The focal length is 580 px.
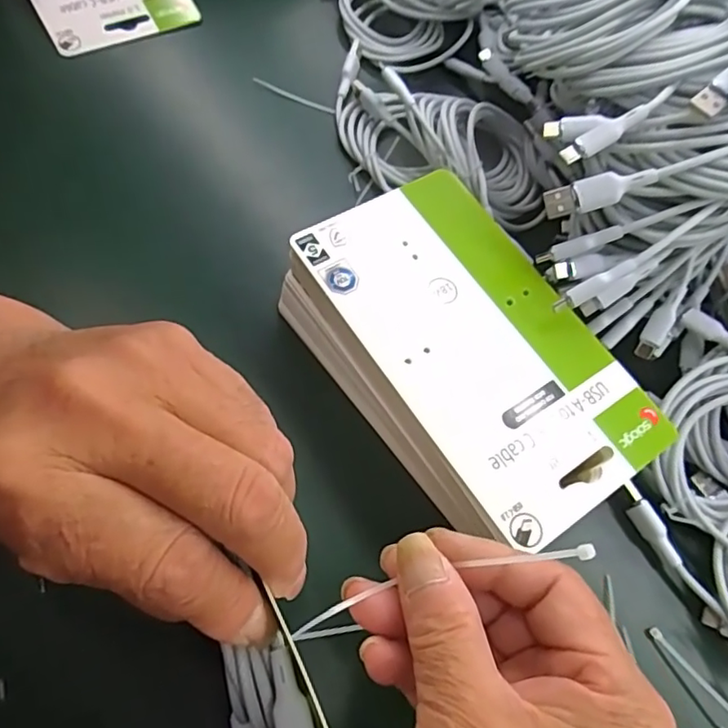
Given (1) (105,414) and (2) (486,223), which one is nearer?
(1) (105,414)

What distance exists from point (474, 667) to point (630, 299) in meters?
0.20

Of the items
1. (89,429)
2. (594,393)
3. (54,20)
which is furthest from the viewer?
(54,20)

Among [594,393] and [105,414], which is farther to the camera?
[594,393]

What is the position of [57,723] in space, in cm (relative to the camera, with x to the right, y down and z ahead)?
(-12.7, 14.9, 24.0)

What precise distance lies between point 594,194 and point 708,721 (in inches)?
9.62

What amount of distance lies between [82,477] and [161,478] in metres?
0.02

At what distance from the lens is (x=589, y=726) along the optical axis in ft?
0.54

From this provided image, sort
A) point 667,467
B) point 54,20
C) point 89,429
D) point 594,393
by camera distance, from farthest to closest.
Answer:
point 54,20, point 667,467, point 594,393, point 89,429

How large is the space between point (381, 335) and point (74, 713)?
0.679 feet

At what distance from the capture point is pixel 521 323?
28.5 centimetres

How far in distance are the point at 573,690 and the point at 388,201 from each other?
0.23m

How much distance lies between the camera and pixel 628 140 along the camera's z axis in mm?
262

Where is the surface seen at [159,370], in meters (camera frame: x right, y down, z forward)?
(-0.056, 0.002, 0.160)

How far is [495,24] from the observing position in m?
0.42

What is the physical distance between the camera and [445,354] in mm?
266

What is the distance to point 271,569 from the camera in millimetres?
164

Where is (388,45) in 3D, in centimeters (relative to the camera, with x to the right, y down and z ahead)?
(1.8, -23.1, 42.0)

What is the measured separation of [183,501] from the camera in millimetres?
144

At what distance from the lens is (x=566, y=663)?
0.585 ft

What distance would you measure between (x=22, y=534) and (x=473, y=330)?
19.8cm

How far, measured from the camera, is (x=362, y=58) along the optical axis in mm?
412

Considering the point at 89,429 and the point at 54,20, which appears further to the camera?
the point at 54,20
